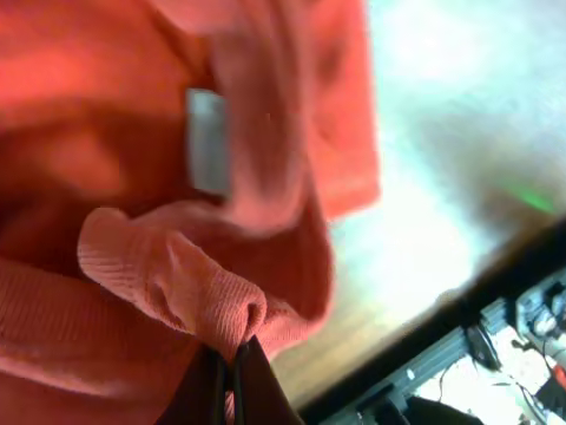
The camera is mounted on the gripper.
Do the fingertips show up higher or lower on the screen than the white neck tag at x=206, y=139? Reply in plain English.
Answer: The fingertips are lower in the image.
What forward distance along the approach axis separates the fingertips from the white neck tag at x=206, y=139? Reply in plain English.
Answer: Depth-wise, along the approach, the white neck tag at x=206, y=139 lies in front of the fingers by 3.2 inches.
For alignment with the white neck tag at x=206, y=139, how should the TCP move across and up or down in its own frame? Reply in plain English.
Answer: The alignment correction needed for the white neck tag at x=206, y=139 in the gripper's own frame is 0.4 inches left and 1.2 inches up.
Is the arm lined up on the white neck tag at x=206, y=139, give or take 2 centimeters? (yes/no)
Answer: No.
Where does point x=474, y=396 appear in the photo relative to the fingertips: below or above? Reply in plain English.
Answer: Point x=474, y=396 appears below the fingertips in the photo.
